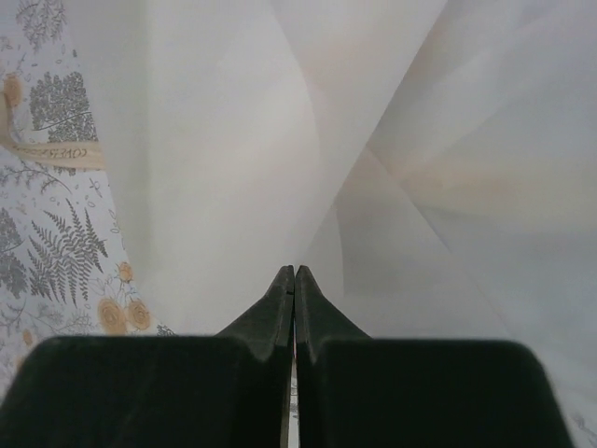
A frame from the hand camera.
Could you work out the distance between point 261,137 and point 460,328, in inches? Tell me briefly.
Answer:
Straight line: 6.3 inches.
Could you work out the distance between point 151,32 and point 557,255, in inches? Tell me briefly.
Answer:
Straight line: 11.1 inches.
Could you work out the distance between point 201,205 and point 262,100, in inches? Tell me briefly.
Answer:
Straight line: 3.4 inches.
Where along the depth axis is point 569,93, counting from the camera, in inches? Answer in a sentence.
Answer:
I'd say 6.1 inches.
